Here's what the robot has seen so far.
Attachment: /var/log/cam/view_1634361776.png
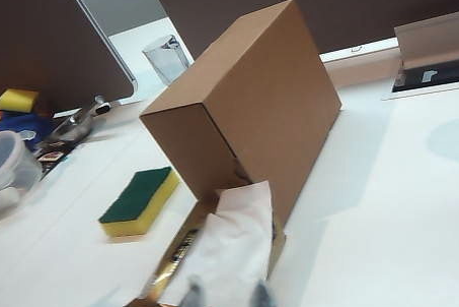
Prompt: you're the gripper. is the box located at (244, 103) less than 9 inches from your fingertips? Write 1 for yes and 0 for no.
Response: 0

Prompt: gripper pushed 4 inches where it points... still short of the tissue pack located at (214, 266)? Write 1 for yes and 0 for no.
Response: 1

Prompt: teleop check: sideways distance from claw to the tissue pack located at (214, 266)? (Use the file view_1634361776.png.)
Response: left by 1.9 inches

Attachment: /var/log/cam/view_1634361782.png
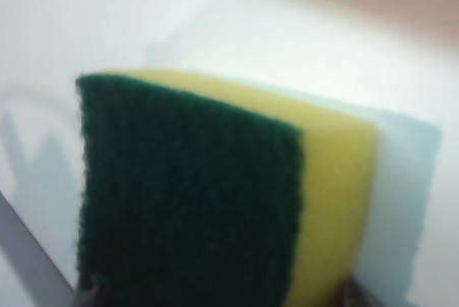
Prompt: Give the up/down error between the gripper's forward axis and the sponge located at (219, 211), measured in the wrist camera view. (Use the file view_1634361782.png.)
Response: up by 0.7 inches

